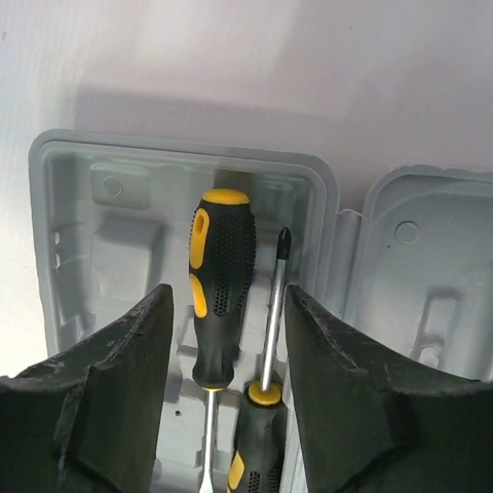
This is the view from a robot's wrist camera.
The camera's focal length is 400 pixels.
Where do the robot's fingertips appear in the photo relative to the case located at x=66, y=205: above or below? below
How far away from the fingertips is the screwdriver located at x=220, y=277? about 0.6 centimeters
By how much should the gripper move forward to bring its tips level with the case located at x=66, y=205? about 4.1 centimeters
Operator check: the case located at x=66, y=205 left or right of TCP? left
